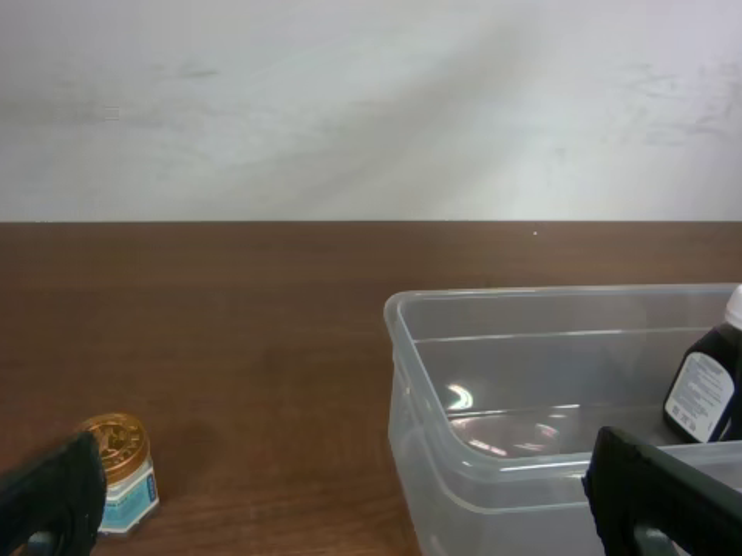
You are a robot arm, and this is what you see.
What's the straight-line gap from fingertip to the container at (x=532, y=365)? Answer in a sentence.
I'd put it at 0.267 metres.
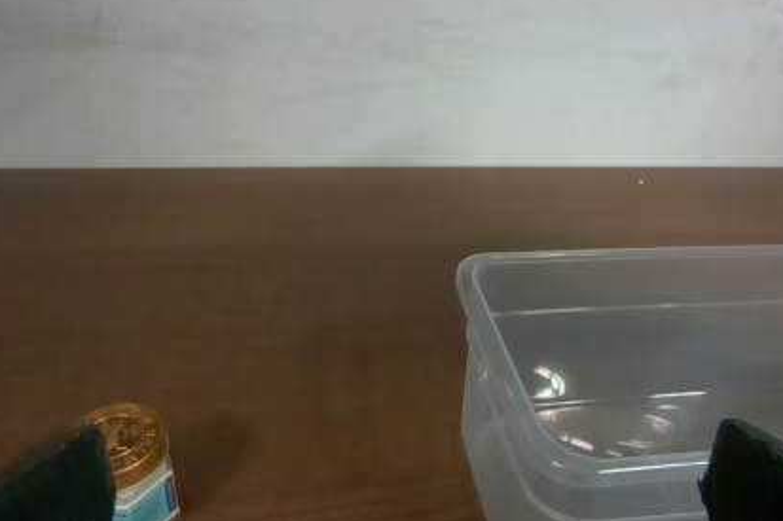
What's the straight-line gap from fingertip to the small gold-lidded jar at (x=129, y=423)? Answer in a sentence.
I'd put it at 0.197 metres.
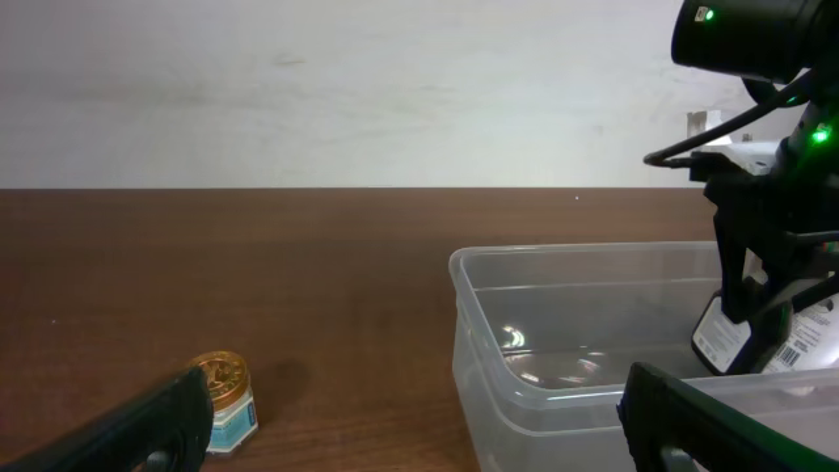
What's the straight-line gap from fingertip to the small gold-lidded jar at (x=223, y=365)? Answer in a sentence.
I'd put it at 0.197 metres.
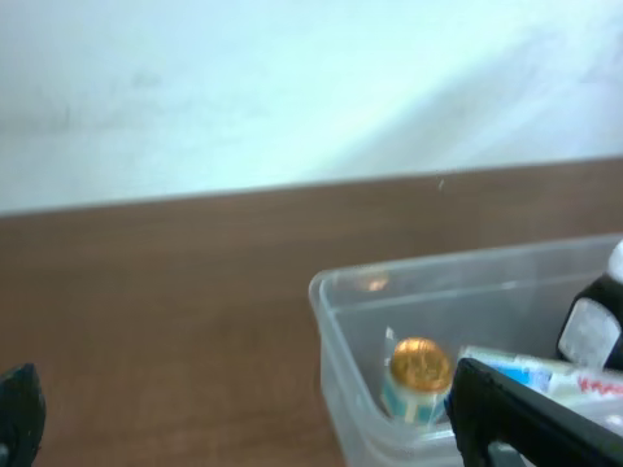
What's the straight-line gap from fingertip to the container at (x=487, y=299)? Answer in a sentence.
I'd put it at 0.305 metres.
